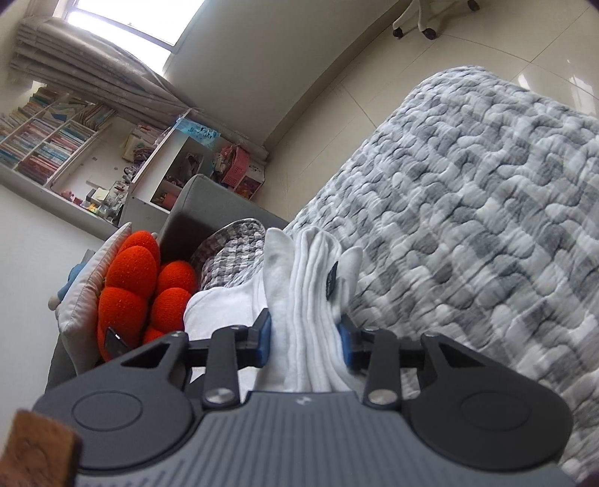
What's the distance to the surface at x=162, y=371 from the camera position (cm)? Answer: Approx. 6.0 cm.
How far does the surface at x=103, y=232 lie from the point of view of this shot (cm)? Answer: Approx. 116.8 cm.
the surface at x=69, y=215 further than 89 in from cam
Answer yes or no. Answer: No.
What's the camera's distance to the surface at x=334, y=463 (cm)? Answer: Approx. 3.5 cm.
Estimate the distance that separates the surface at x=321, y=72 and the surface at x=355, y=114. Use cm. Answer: Approx. 72.0 cm.
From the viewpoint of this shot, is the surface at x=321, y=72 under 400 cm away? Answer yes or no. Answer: Yes.
